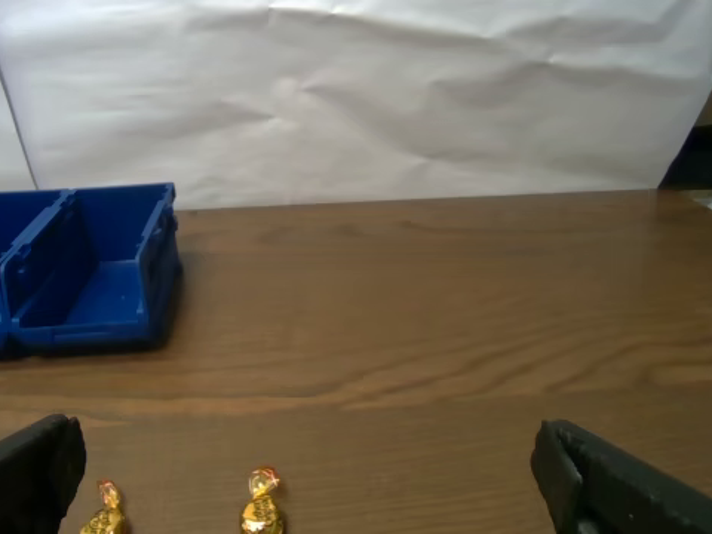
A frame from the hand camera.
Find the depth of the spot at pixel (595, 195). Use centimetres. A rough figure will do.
67

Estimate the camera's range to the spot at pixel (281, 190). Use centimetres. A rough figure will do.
60

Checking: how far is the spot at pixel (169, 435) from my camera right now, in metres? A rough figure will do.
0.30

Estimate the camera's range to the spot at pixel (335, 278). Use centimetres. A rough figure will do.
47

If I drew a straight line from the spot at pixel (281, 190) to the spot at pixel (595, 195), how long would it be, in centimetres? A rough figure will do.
41

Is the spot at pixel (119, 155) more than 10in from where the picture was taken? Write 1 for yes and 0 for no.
1

